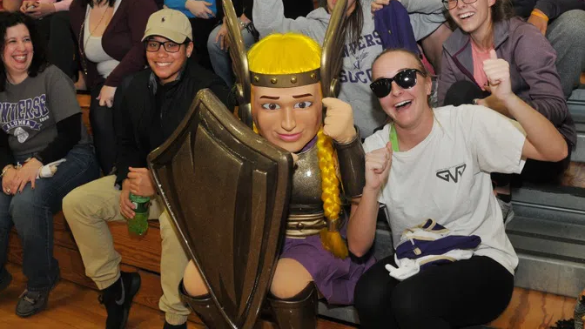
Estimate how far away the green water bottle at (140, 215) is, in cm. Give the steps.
Edges: (140, 195), (136, 235)
Physical span ≈ 16.5 cm
Span in pixels = √((140 - 136)² + (235 - 195)²) = 40 px
Focal length ≈ 730 px
Depth = focal length · physical span / span in pixels = 730 · 16.5 / 40 = 301.1 cm
